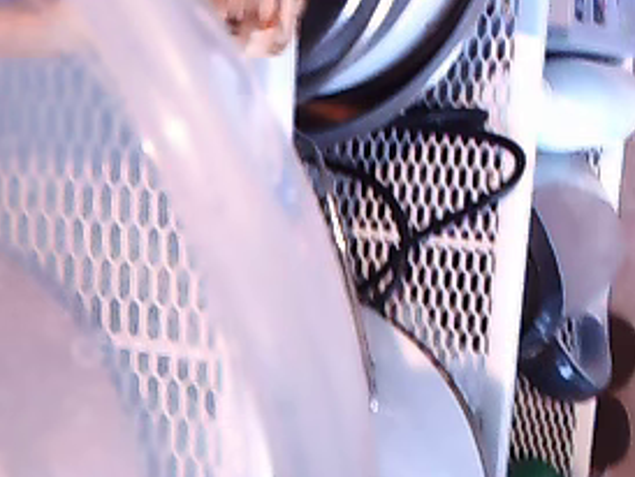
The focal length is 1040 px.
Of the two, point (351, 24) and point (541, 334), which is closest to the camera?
point (351, 24)

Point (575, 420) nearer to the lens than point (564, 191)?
No

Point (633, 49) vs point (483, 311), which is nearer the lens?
point (483, 311)

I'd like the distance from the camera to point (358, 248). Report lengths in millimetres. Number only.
654

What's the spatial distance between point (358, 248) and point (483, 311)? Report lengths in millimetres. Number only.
87

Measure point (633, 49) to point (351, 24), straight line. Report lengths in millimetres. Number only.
458

